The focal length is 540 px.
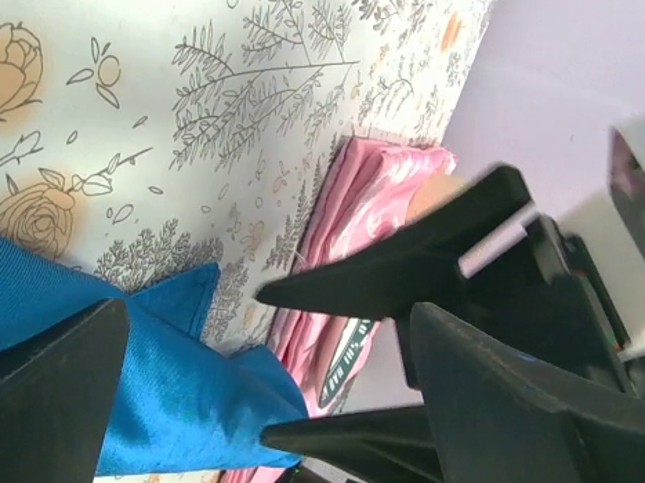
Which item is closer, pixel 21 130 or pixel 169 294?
pixel 21 130

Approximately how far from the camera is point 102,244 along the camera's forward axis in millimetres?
153

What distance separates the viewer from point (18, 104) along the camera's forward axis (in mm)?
107

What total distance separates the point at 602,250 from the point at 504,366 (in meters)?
0.132

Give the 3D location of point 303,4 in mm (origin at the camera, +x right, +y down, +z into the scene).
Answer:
(-8, -92, 211)

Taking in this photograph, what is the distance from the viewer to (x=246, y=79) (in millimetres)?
193

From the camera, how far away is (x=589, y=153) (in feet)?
2.438

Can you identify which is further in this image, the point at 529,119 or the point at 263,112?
the point at 529,119

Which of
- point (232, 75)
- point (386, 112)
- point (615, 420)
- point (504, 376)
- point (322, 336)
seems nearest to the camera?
point (615, 420)

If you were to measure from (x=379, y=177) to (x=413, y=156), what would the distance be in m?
0.120

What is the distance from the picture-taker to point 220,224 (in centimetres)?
22.0

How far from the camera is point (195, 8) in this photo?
150mm

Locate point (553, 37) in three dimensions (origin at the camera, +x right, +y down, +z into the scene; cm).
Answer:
(30.0, -26.6, 73.5)

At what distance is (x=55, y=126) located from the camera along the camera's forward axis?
119 mm

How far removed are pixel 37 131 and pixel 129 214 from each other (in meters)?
0.047

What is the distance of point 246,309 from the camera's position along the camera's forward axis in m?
0.293

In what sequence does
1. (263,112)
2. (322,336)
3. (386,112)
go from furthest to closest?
(322,336)
(386,112)
(263,112)

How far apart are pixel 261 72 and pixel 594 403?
0.161 m

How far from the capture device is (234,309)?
27.4 centimetres

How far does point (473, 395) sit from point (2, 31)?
0.375ft

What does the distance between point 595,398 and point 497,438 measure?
19 mm

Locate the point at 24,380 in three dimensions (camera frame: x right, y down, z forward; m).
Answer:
(-0.050, 0.023, 0.086)

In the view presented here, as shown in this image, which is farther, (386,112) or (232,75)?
(386,112)
